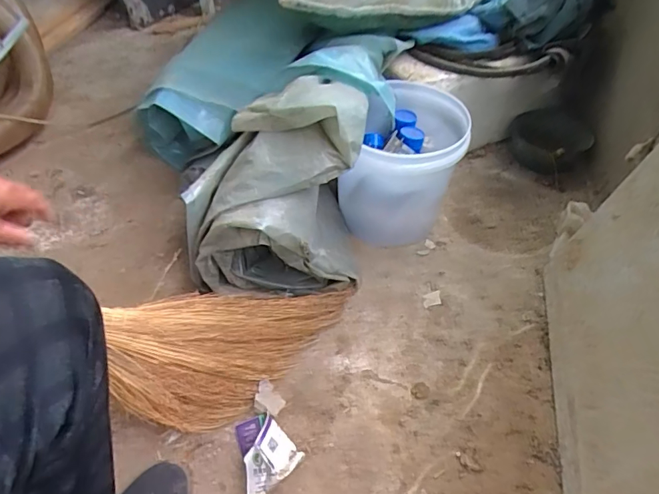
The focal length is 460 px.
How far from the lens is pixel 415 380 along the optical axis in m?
0.736

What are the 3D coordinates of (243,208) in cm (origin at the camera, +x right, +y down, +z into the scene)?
(-12.5, -5.6, 67.0)

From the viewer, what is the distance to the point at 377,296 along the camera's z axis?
0.835 meters

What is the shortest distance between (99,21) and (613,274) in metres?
1.648

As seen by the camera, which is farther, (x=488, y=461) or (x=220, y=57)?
(x=220, y=57)

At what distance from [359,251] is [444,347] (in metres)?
0.236

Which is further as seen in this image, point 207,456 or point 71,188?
point 71,188

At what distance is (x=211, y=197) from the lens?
0.732m

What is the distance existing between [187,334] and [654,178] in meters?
0.678

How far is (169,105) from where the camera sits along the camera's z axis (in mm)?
845

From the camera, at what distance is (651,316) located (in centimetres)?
55.5

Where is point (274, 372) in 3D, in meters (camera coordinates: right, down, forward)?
(-0.088, 0.198, 0.731)

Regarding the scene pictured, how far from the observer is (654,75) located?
80.3 centimetres

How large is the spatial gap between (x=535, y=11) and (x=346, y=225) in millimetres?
528

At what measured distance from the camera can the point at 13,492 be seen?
1.103 ft

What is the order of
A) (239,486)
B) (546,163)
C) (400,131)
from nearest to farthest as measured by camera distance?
1. (239,486)
2. (400,131)
3. (546,163)

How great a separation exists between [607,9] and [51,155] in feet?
4.185

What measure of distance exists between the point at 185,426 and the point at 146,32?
1282 millimetres

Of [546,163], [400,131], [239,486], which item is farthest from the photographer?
[546,163]

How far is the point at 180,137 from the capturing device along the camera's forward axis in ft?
3.130

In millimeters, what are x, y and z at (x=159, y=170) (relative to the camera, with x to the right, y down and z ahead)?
(-384, -173, 1044)

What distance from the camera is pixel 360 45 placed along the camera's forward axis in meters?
0.760

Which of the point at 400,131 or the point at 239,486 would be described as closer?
the point at 239,486
